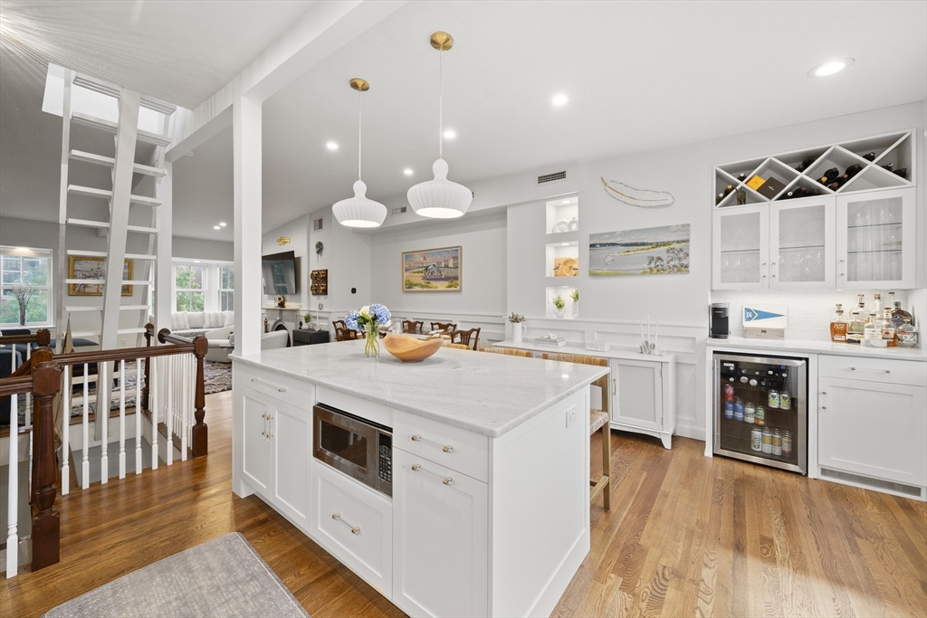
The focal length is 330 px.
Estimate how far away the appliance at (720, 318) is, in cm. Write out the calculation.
Endpoints: (719, 303), (719, 338)
Physical span ≈ 32.3 cm
Apparent span = 338 - 303 = 35 px
Depth = focal length × physical span / apparent span = 330 × 32.3 / 35 = 304.5 cm
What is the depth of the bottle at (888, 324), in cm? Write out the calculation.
Endpoints: (887, 307), (889, 347)
Physical span ≈ 29.1 cm
Apparent span = √((889 - 887)² + (347 - 307)²) = 40 px
Depth = focal length × physical span / apparent span = 330 × 29.1 / 40 = 240.1 cm
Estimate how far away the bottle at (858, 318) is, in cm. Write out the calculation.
Endpoints: (863, 294), (851, 342)
Physical span ≈ 38.8 cm
Apparent span = √((863 - 851)² + (342 - 294)²) = 49 px
Depth = focal length × physical span / apparent span = 330 × 38.8 / 49 = 261.3 cm
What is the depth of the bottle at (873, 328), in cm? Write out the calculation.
Endpoints: (870, 313), (878, 346)
Physical span ≈ 25.8 cm
Apparent span = √((878 - 870)² + (346 - 313)²) = 34 px
Depth = focal length × physical span / apparent span = 330 × 25.8 / 34 = 250.4 cm
